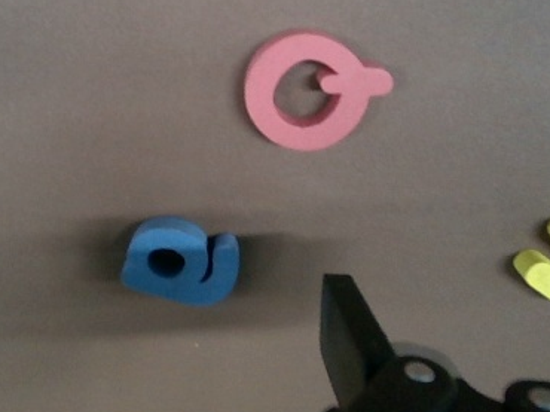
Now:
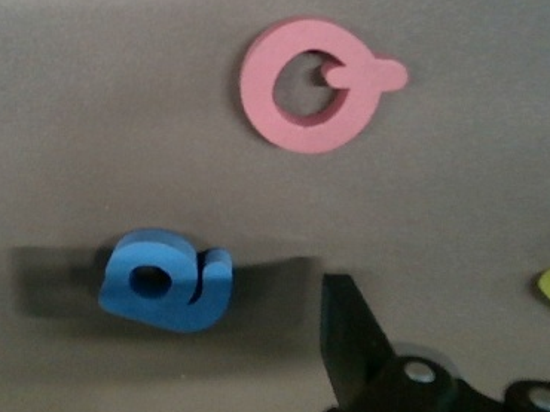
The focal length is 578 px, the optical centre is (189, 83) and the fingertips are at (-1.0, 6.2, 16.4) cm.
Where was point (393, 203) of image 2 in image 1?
[382, 192]
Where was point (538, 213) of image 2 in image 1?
[513, 201]
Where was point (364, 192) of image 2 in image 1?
[356, 183]
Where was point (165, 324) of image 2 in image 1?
[180, 300]
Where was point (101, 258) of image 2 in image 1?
[122, 240]
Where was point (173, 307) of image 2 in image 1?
[187, 284]
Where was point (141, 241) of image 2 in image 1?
[158, 228]
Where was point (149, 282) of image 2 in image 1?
[164, 261]
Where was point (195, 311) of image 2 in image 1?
[206, 288]
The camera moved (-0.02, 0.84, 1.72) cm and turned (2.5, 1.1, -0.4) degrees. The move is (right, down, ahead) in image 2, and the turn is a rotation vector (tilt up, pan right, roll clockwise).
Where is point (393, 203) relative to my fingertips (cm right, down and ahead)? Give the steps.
Match in image 1: (382, 192)
Lens distortion: small
Without the rotation = (382, 192) rotated by (-2.5, -1.1, 0.4) degrees = (371, 219)
Shift in x = 371 - 393 = -22 px
Pixels from centre = 371 - 189 = 182 px
Depth = (focal length · move right - pixels from centre · move ahead) / shift = (578 · (-0.02) - 182 · 1.72) / (-22) = (-11.56 - 313.04) / (-22) = -324.6 / (-22) = 14.8 cm
Right of the camera = (x - centre x) · depth / focal length = (393 - 189) · 14.8 / 578 = 5.2 cm
Down from the camera = (y - centre y) · depth / focal length = (203 - 83) · 14.8 / 578 = 3.1 cm
Offset = (right, down, depth) - fingertips = (5.2, 3.1, 14.8) - (-1.0, 6.2, 16.4) = (6.2, -3.1, -1.6) cm
If I closed now, would that point be between the fingertips? no
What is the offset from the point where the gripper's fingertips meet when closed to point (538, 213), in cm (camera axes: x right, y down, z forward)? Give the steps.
Match in image 1: (513, 201)
Lens distortion: small
Without the rotation = (513, 201) rotated by (-2.5, -1.1, 0.4) degrees = (501, 228)
Shift in x = 501 - 538 = -37 px
Pixels from centre = 501 - 189 = 312 px
Depth = (focal length · move right - pixels from centre · move ahead) / shift = (578 · (-0.02) - 312 · 1.72) / (-37) = (-11.56 - 536.64) / (-37) = -548.2 / (-37) = 14.8 cm
Right of the camera ≈ 9.1 cm
Down from the camera ≈ 3.4 cm
Offset = (right, down, depth) - fingertips = (9.1, 3.4, 14.8) - (-1.0, 6.2, 16.4) = (10.1, -2.8, -1.6) cm
If I closed now, would that point be between the fingertips? no
